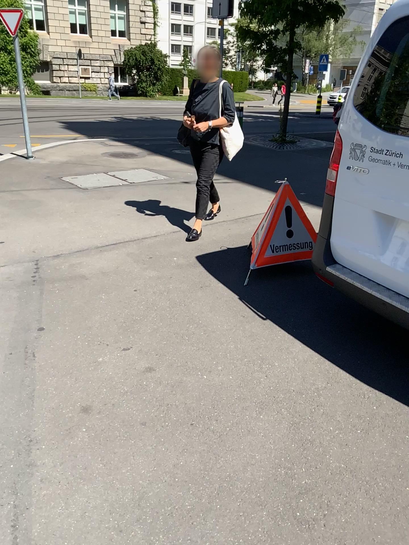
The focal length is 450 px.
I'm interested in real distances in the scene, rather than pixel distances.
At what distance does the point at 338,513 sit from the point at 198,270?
6.99 feet

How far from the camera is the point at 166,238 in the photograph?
4109mm

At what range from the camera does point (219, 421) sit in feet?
6.43

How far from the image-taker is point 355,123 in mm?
2301

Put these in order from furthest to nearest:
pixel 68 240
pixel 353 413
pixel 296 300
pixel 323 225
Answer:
pixel 68 240, pixel 296 300, pixel 323 225, pixel 353 413

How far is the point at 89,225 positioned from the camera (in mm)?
4316

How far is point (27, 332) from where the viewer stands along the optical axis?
2.56m

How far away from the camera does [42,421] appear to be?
1.92 m

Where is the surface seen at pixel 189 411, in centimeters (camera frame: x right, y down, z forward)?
(-7, 62, 202)

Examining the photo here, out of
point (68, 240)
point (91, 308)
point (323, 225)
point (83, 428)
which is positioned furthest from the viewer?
point (68, 240)

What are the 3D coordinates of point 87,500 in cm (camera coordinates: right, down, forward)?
(-41, 79, 157)

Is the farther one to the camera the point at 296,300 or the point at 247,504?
the point at 296,300

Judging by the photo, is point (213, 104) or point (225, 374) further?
point (213, 104)

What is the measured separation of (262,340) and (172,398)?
0.71 meters

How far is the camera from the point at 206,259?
145 inches

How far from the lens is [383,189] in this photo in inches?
85.7

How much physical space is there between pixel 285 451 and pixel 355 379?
0.67 meters

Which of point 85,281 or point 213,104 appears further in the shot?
point 213,104

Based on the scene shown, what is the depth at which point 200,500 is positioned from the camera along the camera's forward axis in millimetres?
1590

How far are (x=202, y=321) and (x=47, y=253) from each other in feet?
5.25

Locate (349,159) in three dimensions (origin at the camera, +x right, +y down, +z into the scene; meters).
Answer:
(0.74, -0.58, 2.35)

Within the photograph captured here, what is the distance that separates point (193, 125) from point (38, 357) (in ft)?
8.55

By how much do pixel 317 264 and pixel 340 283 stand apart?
0.20 metres
